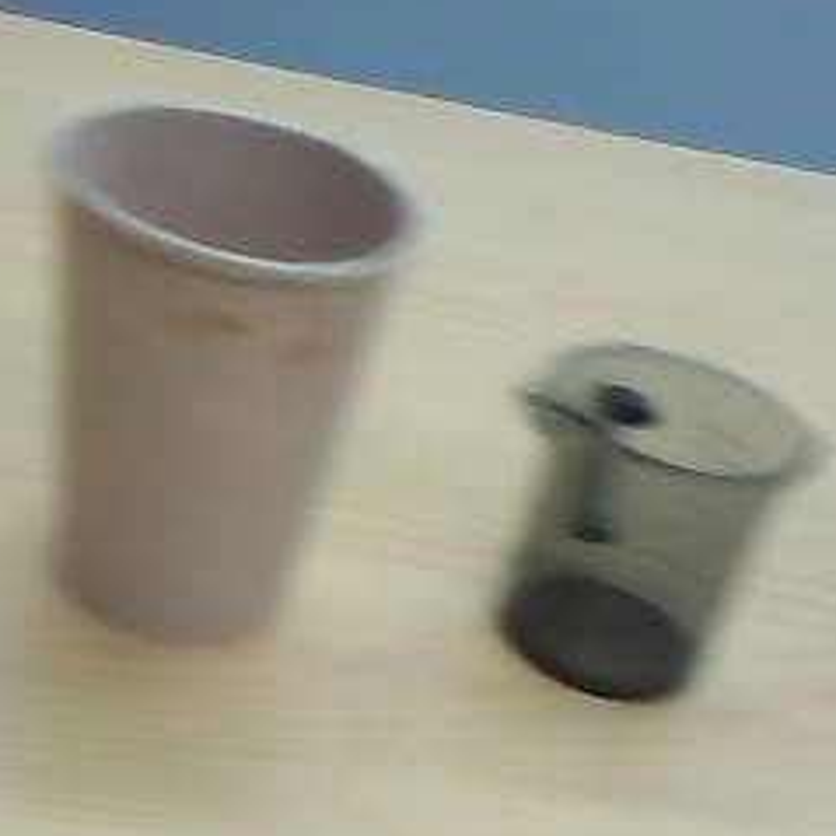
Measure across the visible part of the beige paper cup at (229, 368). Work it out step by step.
Actual size ~ 11.0 cm
Endpoints: (229, 113), (229, 638)
Size in pixels = 638 - 113 = 525 px
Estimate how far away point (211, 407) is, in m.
0.30
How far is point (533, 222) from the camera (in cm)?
58.4
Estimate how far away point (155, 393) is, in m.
0.30
